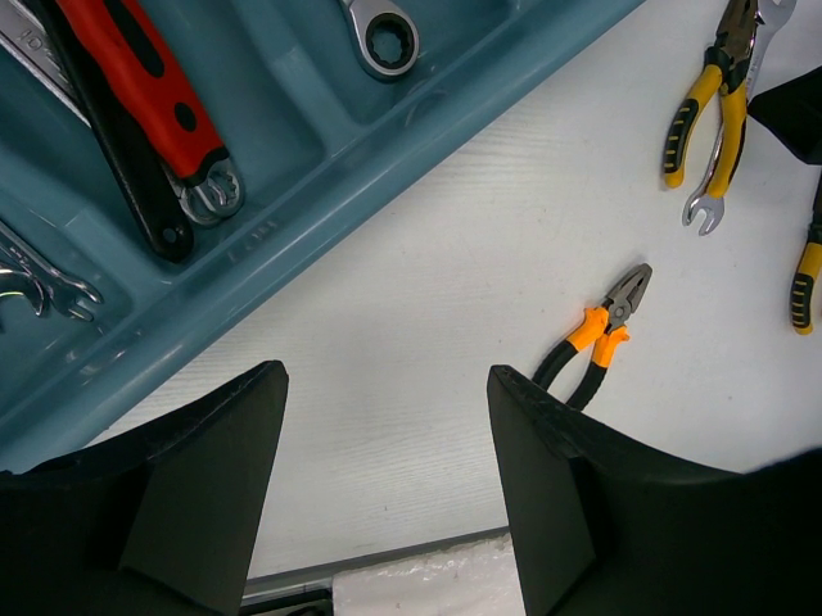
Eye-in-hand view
Query: to reach the teal tray seen at 451,96 do the jaws go right? (Y/N)
Result: Y.
Query: How much more must the gripper move forward for its fingers to be level with the teal tray seen at 451,96?
Result: Approximately 13.4 centimetres.
